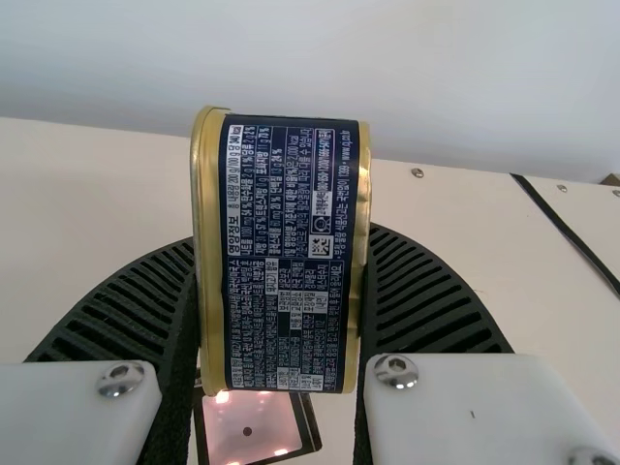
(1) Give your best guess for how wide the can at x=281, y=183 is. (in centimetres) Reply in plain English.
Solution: For the can at x=281, y=183, the width is 4.7 cm.
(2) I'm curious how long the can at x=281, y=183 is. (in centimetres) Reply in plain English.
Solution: In real life, the can at x=281, y=183 is about 8.0 cm long.
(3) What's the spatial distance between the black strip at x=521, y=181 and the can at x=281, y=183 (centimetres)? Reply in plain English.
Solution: The vector from the black strip at x=521, y=181 to the can at x=281, y=183 has a length of 47.5 cm.
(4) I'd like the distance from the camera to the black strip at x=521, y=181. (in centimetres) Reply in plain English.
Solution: The camera sees the black strip at x=521, y=181 at a depth of 48.1 cm.
